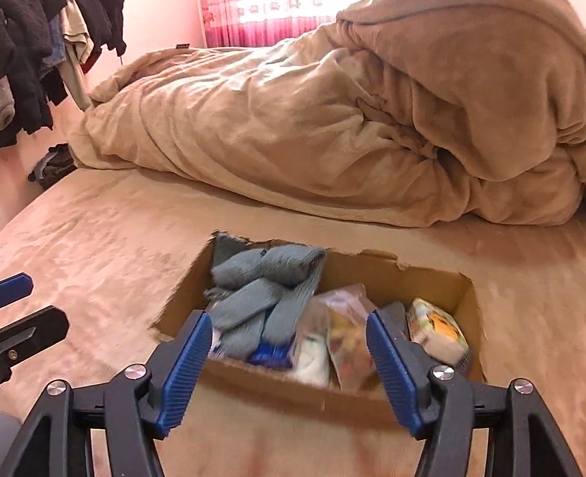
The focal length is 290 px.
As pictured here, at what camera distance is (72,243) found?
1.285 ft

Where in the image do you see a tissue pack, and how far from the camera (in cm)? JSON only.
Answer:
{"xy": [437, 330], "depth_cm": 19.8}

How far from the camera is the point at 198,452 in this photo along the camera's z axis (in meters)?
0.18

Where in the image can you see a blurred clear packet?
(341, 335)

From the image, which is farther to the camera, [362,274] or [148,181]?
[148,181]

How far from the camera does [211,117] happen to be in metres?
0.43

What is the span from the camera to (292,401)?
0.691 ft

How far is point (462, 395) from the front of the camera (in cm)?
6.2

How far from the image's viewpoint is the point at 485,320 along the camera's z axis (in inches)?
10.17

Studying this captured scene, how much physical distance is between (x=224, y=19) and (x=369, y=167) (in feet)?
9.36

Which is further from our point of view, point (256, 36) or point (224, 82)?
point (256, 36)

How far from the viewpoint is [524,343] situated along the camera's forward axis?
227 mm

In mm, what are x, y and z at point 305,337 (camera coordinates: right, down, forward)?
(10, 76, 217)

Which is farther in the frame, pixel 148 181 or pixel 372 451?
pixel 148 181

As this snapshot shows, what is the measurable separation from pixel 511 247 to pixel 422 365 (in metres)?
0.38

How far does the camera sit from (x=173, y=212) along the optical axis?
444 mm

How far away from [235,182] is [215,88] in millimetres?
183

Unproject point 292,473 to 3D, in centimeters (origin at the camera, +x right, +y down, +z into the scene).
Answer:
(0.0, 18.0, 17.2)

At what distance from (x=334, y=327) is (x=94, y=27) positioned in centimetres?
189.3

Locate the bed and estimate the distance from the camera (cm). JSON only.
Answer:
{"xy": [103, 258], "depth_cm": 36.2}

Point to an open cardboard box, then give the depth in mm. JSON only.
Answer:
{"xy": [460, 301], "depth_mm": 241}
